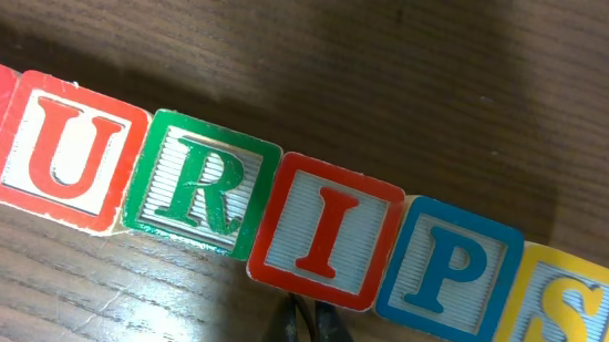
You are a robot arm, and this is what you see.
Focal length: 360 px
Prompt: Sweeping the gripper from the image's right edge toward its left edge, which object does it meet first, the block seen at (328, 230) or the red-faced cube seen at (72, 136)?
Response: The block

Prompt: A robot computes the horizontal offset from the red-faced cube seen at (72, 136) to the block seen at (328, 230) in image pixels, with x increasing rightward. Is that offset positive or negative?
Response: Positive

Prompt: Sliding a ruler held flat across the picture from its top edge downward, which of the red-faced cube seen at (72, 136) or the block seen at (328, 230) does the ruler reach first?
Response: The red-faced cube

